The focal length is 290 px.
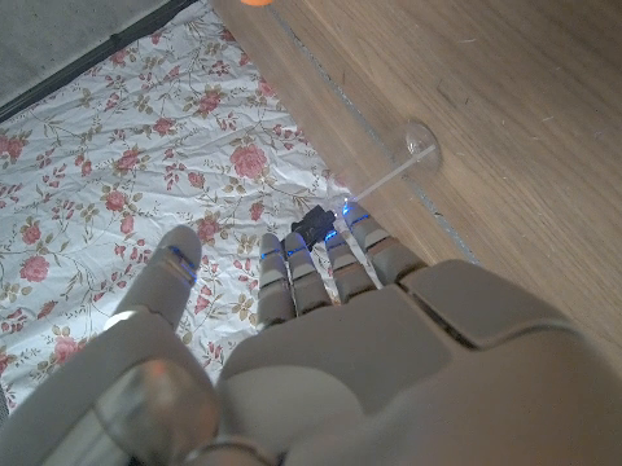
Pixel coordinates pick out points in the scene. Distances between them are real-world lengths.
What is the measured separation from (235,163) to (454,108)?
539mm

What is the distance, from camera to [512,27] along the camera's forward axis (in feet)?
0.552

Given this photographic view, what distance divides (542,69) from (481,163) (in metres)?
0.086

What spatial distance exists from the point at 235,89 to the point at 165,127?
0.196 meters

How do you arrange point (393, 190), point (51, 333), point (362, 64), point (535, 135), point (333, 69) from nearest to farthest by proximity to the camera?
point (535, 135) < point (362, 64) < point (333, 69) < point (393, 190) < point (51, 333)

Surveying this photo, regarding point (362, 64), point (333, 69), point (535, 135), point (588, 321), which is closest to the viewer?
point (535, 135)

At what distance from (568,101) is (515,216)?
101mm

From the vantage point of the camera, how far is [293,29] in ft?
1.385

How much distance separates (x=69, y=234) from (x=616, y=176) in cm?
88.6

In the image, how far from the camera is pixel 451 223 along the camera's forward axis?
0.336 metres

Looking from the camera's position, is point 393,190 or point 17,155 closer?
point 393,190

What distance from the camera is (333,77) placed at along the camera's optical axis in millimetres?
392

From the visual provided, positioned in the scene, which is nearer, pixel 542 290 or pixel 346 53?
pixel 542 290

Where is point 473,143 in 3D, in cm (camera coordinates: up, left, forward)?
(6.7, -13.2, 24.0)

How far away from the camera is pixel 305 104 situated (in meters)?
0.561

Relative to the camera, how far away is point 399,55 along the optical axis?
259 mm

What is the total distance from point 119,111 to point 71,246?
0.338 meters

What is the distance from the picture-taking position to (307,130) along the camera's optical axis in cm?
64.0

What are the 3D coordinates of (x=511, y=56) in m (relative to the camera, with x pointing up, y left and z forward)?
(0.097, -0.119, 0.177)

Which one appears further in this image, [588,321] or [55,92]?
[55,92]

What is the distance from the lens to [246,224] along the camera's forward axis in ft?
2.101

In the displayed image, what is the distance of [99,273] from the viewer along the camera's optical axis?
650 mm

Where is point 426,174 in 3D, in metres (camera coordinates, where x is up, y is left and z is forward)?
(0.059, -0.127, 0.323)
